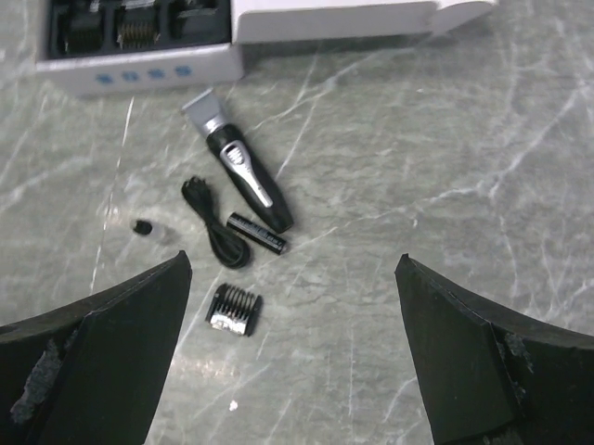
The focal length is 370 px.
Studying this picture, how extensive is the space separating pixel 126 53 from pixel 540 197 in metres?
0.461

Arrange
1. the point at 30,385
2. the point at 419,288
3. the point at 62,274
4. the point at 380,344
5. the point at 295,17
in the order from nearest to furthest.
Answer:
the point at 30,385, the point at 419,288, the point at 295,17, the point at 380,344, the point at 62,274

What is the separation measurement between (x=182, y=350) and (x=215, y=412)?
0.228 feet

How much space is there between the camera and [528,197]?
0.386 m

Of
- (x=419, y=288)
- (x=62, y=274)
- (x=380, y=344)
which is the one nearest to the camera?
(x=419, y=288)

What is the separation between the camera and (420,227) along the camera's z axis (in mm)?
385

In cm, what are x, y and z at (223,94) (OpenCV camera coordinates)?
(-9.4, -14.8, 42.4)

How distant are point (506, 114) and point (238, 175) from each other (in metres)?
0.302

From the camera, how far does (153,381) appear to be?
0.115 metres

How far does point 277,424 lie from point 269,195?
0.745 feet

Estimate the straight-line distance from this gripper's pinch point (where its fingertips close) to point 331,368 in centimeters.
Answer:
25.4

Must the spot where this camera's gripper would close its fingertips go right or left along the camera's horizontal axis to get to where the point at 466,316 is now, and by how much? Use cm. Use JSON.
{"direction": "right", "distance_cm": 4.3}

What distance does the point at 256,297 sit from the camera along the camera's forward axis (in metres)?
0.380

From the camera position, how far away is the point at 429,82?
0.414 m

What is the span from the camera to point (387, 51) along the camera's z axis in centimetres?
42.3

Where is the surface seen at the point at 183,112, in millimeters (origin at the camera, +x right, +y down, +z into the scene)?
(-132, -118, 397)

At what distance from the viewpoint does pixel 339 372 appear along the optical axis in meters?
0.364

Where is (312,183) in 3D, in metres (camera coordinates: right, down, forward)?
(0.009, -0.041, 0.400)

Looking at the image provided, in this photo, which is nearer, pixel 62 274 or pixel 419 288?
pixel 419 288

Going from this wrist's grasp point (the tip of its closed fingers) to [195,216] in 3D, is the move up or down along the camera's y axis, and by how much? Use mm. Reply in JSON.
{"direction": "up", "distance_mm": 23}

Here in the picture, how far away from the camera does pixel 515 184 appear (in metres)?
0.388

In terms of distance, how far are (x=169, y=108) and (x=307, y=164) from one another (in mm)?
177

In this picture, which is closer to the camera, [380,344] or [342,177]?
[380,344]

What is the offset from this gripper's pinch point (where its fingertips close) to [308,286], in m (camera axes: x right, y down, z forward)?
(0.010, 0.050, 0.231)

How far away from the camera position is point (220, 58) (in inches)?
14.94

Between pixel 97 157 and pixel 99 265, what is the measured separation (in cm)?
12.6
